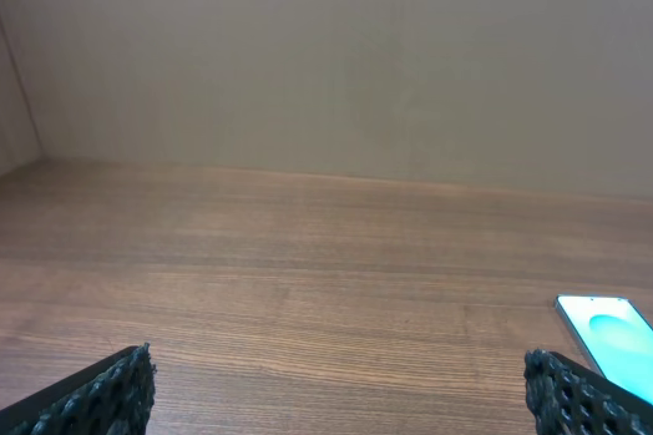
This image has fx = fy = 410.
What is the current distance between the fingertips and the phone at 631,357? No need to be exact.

About 33 centimeters

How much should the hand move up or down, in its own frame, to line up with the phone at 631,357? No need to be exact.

Down by 16 centimeters

